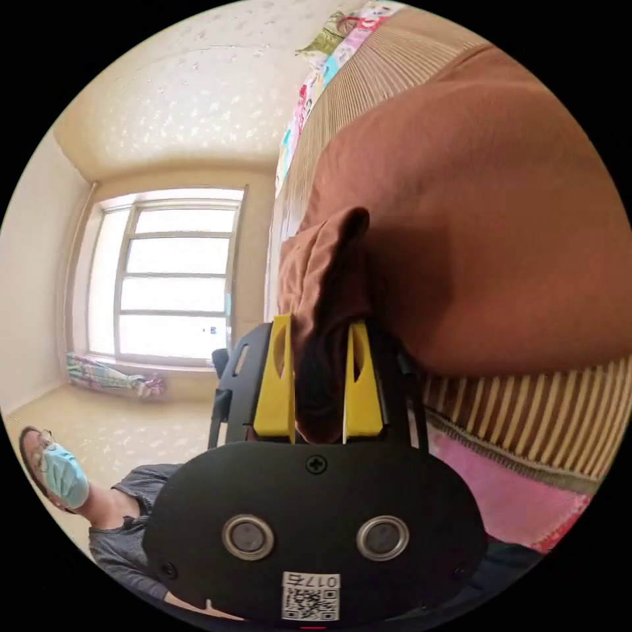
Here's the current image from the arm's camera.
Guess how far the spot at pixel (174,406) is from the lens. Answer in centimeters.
147.9 centimeters.
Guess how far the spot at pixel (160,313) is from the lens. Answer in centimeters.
160.6 centimeters.
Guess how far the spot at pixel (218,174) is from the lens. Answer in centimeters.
148.4 centimeters.
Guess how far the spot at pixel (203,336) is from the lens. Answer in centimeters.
178.5 centimeters.
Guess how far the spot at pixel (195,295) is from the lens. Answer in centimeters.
174.4 centimeters.
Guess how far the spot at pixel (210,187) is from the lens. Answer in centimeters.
149.2 centimeters.
